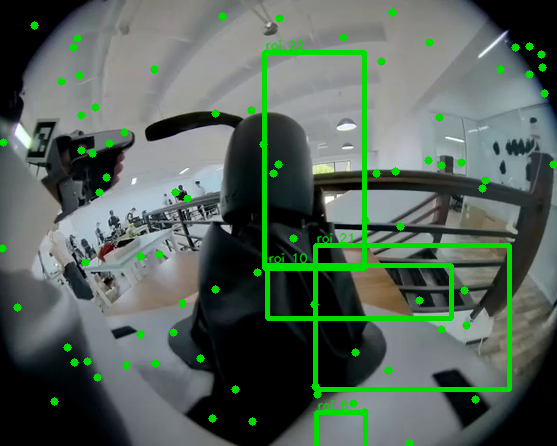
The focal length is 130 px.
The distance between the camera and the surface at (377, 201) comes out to 147 centimeters.
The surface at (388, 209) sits 144 centimeters from the camera.
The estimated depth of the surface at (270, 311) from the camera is 10 centimeters.
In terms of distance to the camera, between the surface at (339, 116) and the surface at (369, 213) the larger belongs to the surface at (339, 116).
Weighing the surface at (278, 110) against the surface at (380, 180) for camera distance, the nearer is the surface at (380, 180).
